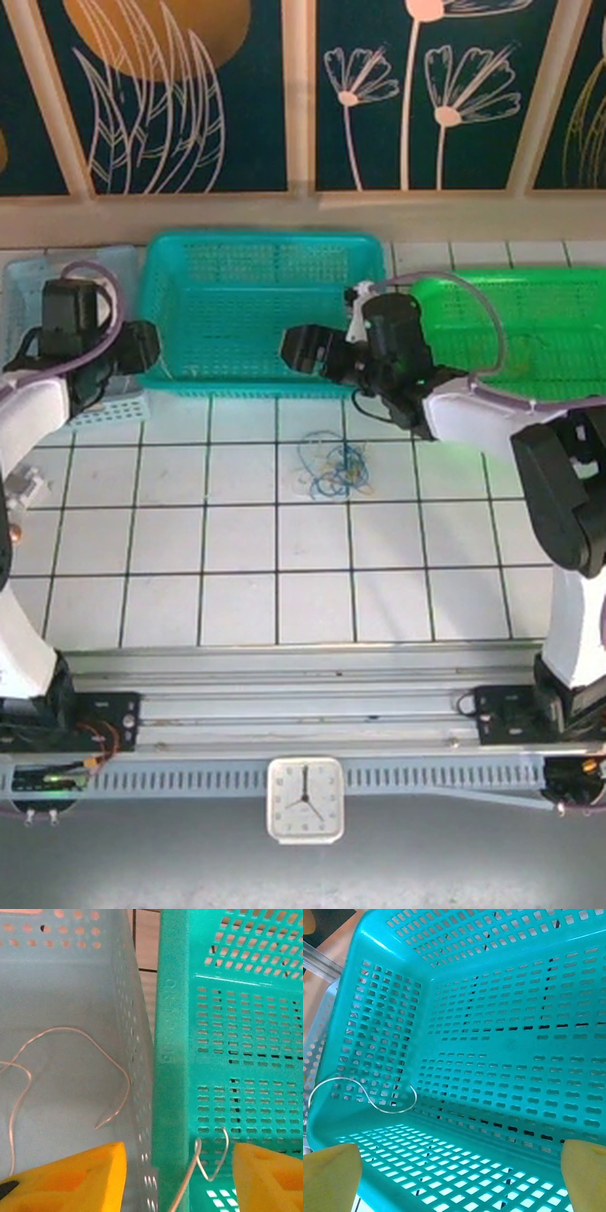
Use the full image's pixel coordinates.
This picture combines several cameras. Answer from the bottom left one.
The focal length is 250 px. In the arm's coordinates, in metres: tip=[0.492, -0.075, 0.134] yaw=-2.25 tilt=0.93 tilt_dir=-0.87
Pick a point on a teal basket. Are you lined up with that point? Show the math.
Teal basket: at (172, 1036)
Where the gripper would land if it went straight down: (168, 1159)
Gap right in the picture ≈ 0.000 m
Gap up in the picture ≈ 0.059 m
Picture right, in the arm's axes = (cos(yaw), sin(yaw)) = (cos(-2.25), sin(-2.25)) = (-0.628, -0.778)
Picture up, in the arm's axes = (-sin(yaw), cos(yaw)) = (0.778, -0.628)
Move = gap right × picture right + gap up × picture up = 0.000 × (-0.628, -0.778) + 0.059 × (0.778, -0.628) = (0.046, -0.037) m
Target = tip + move = (0.492, -0.075) + (0.046, -0.037) = (0.538, -0.112) m
Distance to move = √(0.046² + (-0.037)²) = 0.059 m
Lined up (within 0.02 m)? 0.059 ≥ 0.02, so no
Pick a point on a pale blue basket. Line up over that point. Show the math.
Pale blue basket: at (54, 985)
Where the gripper would land if it went straight down: (168, 1159)
Gap right in the picture ≈ -0.094 m
Gap up in the picture ≈ 0.164 m
Picture right, in the arm's axes = (cos(yaw), sin(yaw)) = (cos(-2.25), sin(-2.25)) = (-0.628, -0.778)
Picture up, in the arm's axes = (-sin(yaw), cos(yaw)) = (0.778, -0.628)
Move = gap right × picture right + gap up × picture up = -0.094 × (-0.628, -0.778) + 0.164 × (0.778, -0.628) = (0.187, -0.030) m
Target = tip + move = (0.492, -0.075) + (0.187, -0.030) = (0.679, -0.105) m
Distance to move = √(0.187² + (-0.030)²) = 0.189 m
Lined up before moving (within 0.02 m)? 0.189 ≥ 0.02, so no
